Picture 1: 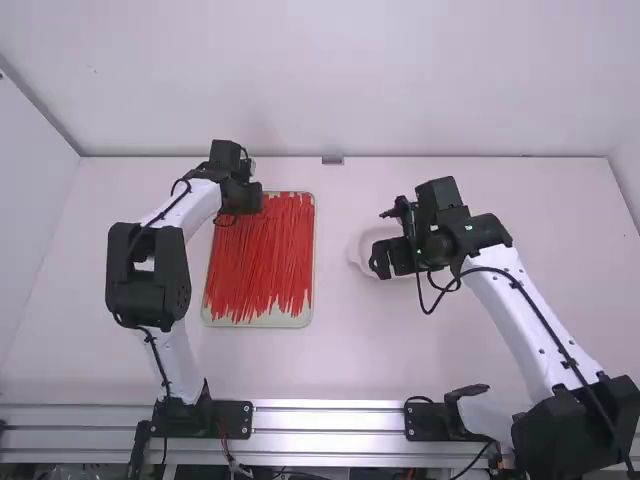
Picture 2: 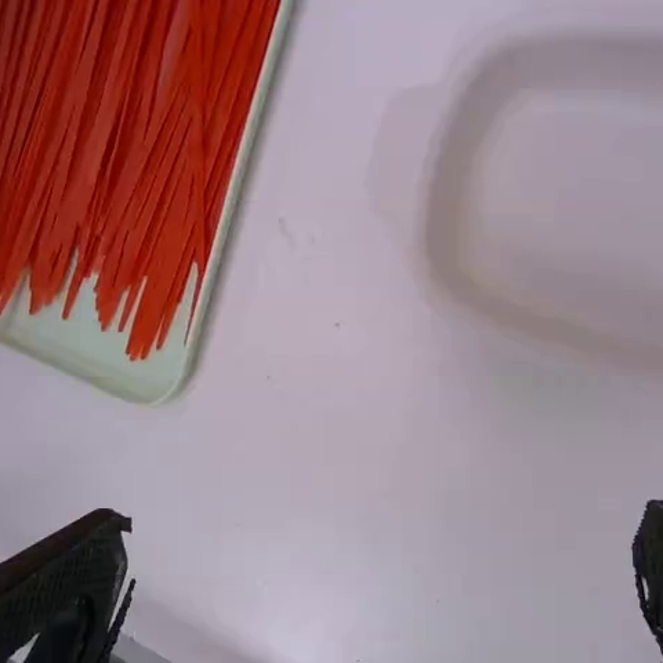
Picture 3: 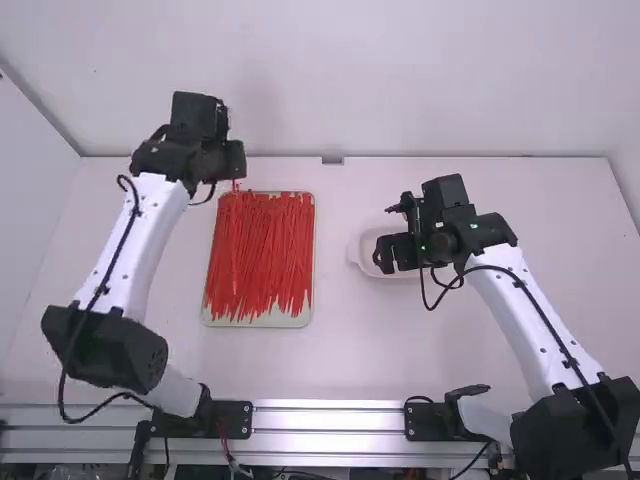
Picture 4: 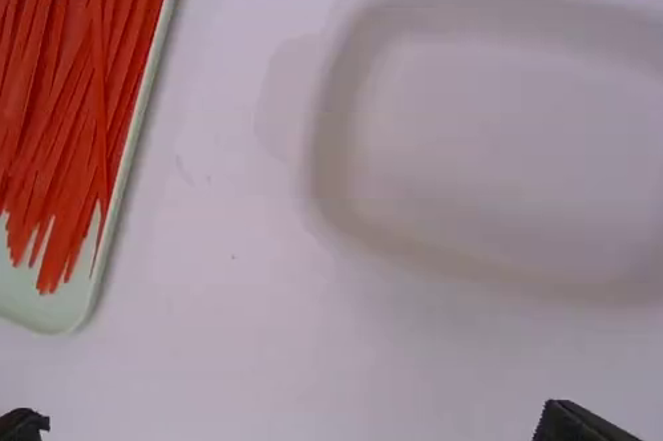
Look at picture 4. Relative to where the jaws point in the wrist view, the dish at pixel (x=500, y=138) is 0.5 cm up.
